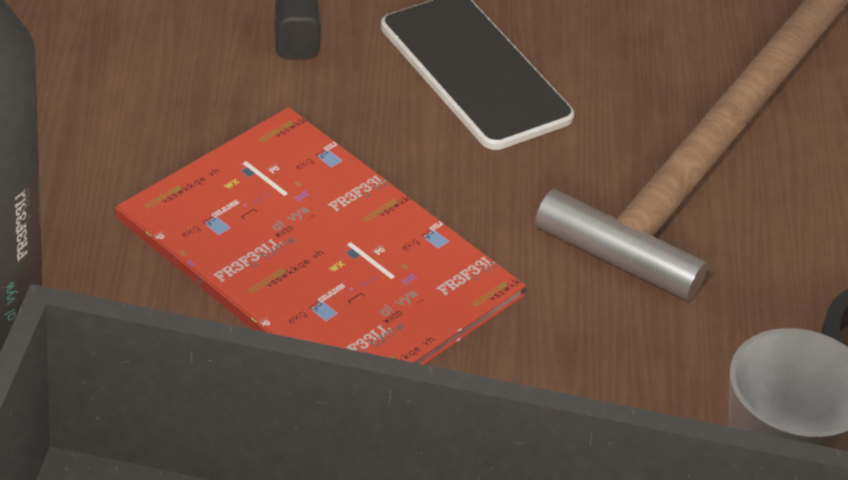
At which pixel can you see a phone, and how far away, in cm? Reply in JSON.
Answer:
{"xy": [477, 72], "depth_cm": 166.0}

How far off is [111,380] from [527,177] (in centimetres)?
36.8

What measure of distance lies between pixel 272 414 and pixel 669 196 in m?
0.35

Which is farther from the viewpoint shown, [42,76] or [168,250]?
[42,76]

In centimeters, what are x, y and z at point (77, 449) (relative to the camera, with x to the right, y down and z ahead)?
(-19.8, 12.0, 139.5)

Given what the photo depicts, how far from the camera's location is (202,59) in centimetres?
165.7

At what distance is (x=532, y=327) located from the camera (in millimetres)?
1503

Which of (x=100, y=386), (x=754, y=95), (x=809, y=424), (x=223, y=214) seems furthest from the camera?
(x=754, y=95)

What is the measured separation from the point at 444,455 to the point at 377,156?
0.32m

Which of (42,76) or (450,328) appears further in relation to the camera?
(42,76)

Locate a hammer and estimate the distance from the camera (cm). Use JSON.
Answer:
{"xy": [685, 168], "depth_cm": 158.4}

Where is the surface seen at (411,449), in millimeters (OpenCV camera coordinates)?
(-7, 115, 1339)

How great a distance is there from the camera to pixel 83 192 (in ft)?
5.10

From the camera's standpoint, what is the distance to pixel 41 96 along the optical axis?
161.6cm

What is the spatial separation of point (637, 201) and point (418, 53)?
20.6cm

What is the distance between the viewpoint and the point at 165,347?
132.1cm

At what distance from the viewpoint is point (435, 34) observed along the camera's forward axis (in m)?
1.69

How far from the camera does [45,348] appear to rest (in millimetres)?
1336

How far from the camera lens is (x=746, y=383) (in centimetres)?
141.7
